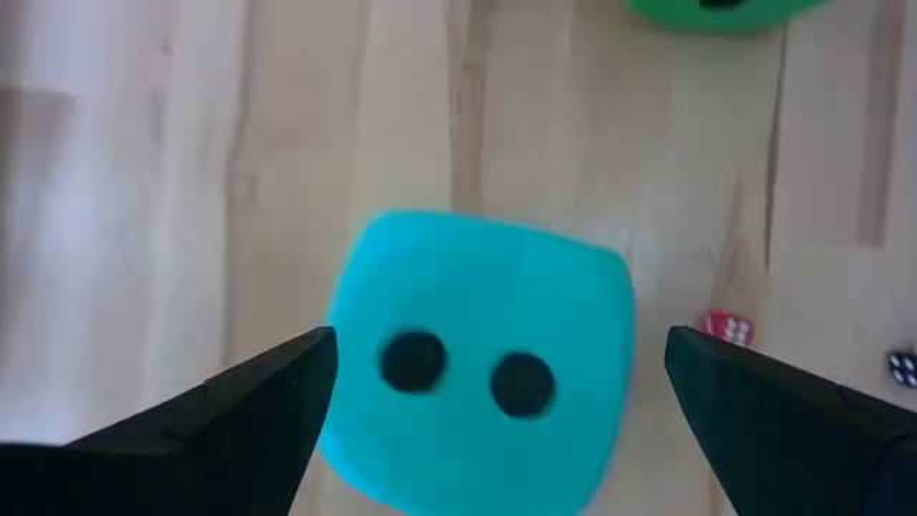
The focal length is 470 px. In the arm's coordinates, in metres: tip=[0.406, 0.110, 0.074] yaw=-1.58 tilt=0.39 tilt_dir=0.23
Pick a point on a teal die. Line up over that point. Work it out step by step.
Teal die: at (480, 357)
Spot straight below the gripper: (505, 343)
Error right in the image: about -0.006 m
Error up in the image: about -0.003 m
Image right, in the arm's axes = (cos(yaw), sin(yaw)) = (cos(-1.58), sin(-1.58)) = (-0.009, -1.000)
Image up, in the arm's axes = (-sin(yaw), cos(yaw)) = (1.000, -0.009)
Move = error right * image right + error up * image up = -0.006 * (-0.009, -1.000) + (-0.003) * (1.000, -0.009) = (-0.003, 0.006) m
Goal = tip + move = (0.406, 0.110) + (-0.003, 0.006) = (0.403, 0.116) m
Length of the move = sqrt((-0.003)^2 + 0.006^2) = 0.007 m
Already lined up (within 0.02 m)? 0.007 < 0.02, so yes
